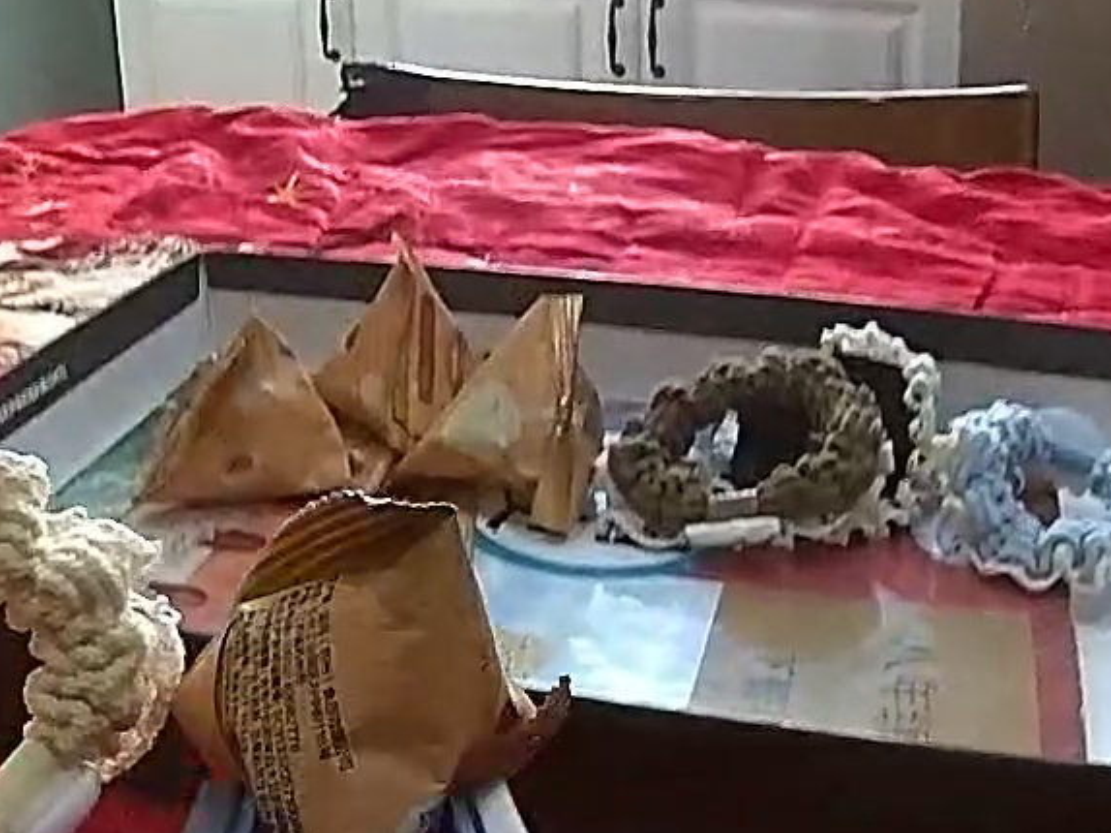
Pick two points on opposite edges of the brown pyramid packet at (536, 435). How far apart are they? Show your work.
Actual size ≈ 3.9 cm
Edge pixels: (470, 380), (592, 482)
Apparent size = √((592 − 470)² + (482 − 380)²) = 159 px
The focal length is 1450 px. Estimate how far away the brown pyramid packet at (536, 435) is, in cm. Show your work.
Depth = focal length × actual size ÷ apparent size = 1450 × 3.9 ÷ 159 = 35.6 cm
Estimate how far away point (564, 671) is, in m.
0.30
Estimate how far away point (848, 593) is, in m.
0.32
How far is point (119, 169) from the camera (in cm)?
74.6
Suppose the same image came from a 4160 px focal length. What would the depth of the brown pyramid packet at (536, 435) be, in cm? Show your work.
Depth = focal length × actual size ÷ apparent size = 4160 × 3.9 ÷ 159 = 102.0 cm
